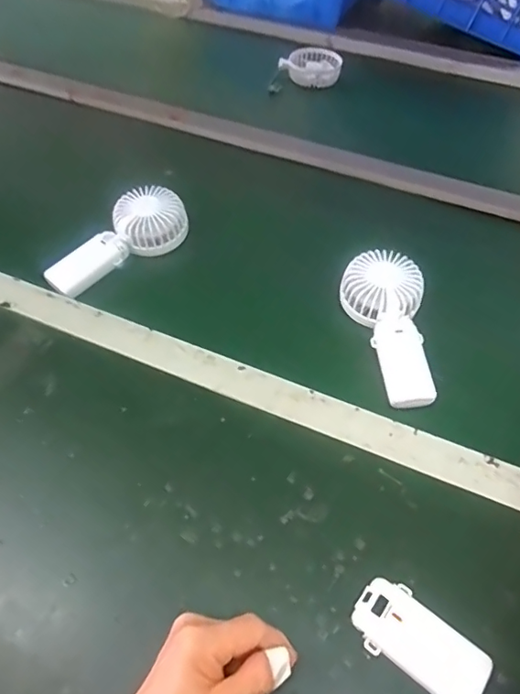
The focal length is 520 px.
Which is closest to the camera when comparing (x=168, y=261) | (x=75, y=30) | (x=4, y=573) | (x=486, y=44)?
(x=4, y=573)

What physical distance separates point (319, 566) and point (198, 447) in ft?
0.464

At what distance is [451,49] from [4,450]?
1.019 m

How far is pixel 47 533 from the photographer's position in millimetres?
420

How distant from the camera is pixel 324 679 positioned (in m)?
0.356

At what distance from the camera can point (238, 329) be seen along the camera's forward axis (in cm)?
84.9

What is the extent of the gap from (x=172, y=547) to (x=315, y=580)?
114 mm

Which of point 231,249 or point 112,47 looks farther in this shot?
point 112,47

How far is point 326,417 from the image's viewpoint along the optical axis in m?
0.486

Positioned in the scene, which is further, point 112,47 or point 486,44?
point 112,47

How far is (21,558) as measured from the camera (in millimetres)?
409

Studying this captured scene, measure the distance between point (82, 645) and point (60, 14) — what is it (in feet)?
4.554

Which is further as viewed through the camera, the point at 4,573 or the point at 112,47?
the point at 112,47

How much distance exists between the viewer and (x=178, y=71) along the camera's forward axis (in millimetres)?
1248

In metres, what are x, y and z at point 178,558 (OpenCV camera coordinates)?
(-0.064, 0.166, 0.405)

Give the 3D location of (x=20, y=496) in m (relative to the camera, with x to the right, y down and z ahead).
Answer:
(-0.203, 0.127, 0.440)

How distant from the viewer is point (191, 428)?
0.469m

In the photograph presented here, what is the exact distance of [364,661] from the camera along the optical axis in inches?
14.28

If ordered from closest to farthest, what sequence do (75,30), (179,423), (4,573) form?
(4,573), (179,423), (75,30)

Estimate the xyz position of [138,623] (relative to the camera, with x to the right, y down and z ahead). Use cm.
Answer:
(-8.8, 20.2, 37.8)

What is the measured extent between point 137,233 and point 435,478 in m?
0.419

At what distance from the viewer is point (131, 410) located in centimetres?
48.2

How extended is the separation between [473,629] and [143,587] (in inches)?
9.66
